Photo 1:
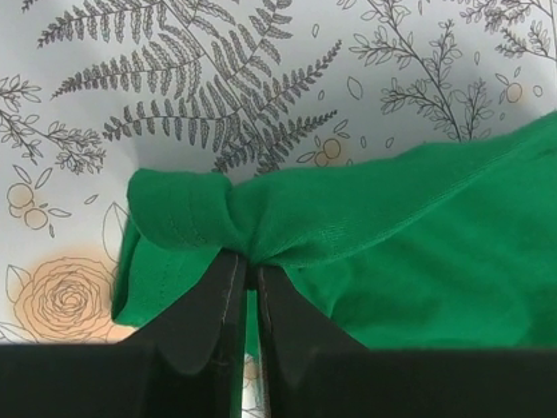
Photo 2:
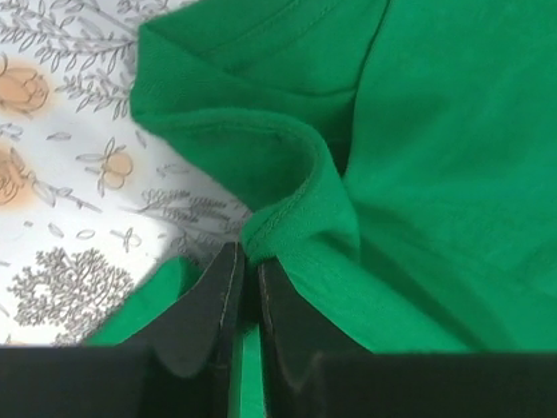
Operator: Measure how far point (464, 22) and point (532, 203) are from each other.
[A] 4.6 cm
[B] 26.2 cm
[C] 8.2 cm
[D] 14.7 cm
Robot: [C]
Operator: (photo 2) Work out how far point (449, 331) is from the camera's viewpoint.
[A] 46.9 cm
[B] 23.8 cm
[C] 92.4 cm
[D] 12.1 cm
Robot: [B]
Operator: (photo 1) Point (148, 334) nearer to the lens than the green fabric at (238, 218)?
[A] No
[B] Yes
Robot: [B]
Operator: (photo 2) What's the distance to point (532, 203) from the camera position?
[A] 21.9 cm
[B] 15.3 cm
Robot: [A]
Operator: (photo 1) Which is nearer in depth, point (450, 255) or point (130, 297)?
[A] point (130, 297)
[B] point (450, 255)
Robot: [A]
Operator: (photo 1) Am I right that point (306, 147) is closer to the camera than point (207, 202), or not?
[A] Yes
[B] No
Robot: [B]
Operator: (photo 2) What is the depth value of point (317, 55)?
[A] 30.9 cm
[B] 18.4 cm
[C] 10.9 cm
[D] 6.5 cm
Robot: [B]
